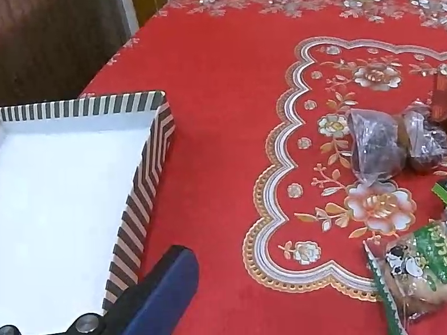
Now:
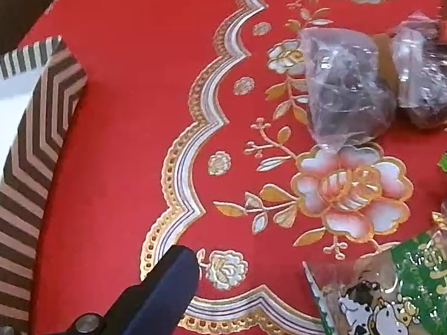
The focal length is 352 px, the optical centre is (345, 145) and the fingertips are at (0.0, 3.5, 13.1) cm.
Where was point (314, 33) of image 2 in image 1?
[355, 112]
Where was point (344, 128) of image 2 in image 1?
[377, 170]
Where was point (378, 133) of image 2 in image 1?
[395, 173]
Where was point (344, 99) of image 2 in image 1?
[378, 153]
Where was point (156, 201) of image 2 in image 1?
[251, 213]
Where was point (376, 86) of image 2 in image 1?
[396, 145]
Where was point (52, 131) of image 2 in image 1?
[157, 161]
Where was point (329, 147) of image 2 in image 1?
[367, 182]
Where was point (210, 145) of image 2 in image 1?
[287, 179]
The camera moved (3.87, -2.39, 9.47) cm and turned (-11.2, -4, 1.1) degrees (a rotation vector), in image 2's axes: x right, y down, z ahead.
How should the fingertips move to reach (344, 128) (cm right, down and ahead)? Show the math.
Same point in image 1: (377, 170)
Lens distortion: small
With the camera's turn undone = (377, 170) rotated by (11.2, 4, -1.1) degrees = (402, 100)
Disparity in x = 402 - 344 = 58 px
Pixels from centre = 402 - 345 = 57 px
Depth = (focal length * move right - pixels from centre * move ahead) / disparity = (352 * 3.87 - 57 * 9.47) / 58 = (1362.24 - 539.79) / 58 = 822.45 / 58 = 14.2 cm
Right of the camera = (x - centre x) * depth / focal length = (344 - 345) * 14.2 / 352 = 0.0 cm
Down from the camera = (y - centre y) * depth / focal length = (128 - 145) * 14.2 / 352 = -0.7 cm
From the fingertips = (right, down, depth) - fingertips = (0.0, -0.7, 14.2) - (0.0, 3.5, 13.1) = (0.0, -4.2, 1.1) cm
Between the fingers? no
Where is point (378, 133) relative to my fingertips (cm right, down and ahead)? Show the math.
Same point in image 1: (395, 173)
Lens distortion: small
With the camera's turn undone = (395, 173) rotated by (11.2, 4, -1.1) degrees = (421, 103)
Disparity in x = 421 - 378 = 43 px
Pixels from centre = 421 - 345 = 76 px
Depth = (focal length * move right - pixels from centre * move ahead) / disparity = (352 * 3.87 - 76 * 9.47) / 43 = (1362.24 - 719.72) / 43 = 642.52 / 43 = 14.9 cm
Right of the camera = (x - centre x) * depth / focal length = (378 - 345) * 14.9 / 352 = 1.4 cm
Down from the camera = (y - centre y) * depth / focal length = (133 - 145) * 14.9 / 352 = -0.5 cm
From the fingertips = (right, down, depth) - fingertips = (1.4, -0.5, 14.9) - (0.0, 3.5, 13.1) = (1.4, -4.0, 1.8) cm
Between the fingers? no
